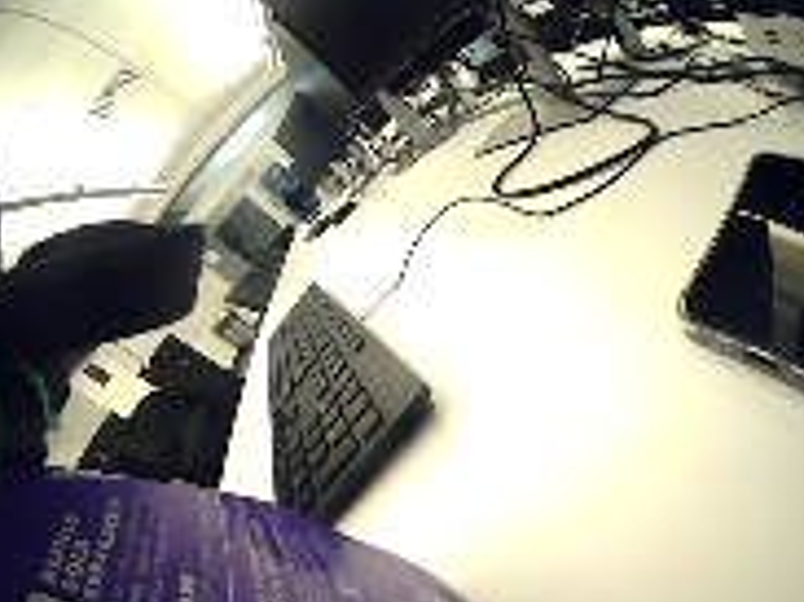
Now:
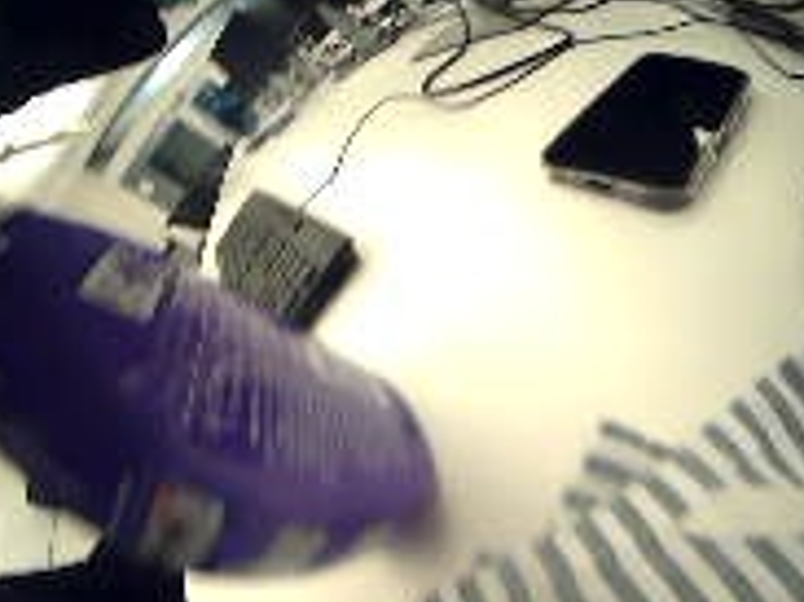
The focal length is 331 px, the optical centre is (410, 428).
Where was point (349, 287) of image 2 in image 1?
[421, 445]
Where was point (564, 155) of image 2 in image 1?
[702, 307]
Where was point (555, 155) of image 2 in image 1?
[693, 307]
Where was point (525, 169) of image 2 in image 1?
[655, 315]
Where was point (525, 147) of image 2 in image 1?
[648, 281]
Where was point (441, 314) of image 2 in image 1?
[557, 524]
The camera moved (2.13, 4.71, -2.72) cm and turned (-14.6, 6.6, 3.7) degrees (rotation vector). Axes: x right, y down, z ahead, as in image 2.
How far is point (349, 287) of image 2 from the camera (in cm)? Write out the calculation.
Match in image 1: (421, 445)
Lens distortion: too large to triangulate
Estimated depth ~ 16.8 cm
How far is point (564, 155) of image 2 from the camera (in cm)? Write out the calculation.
Match in image 1: (702, 307)
Lens distortion: too large to triangulate
Estimated depth ~ 10.2 cm
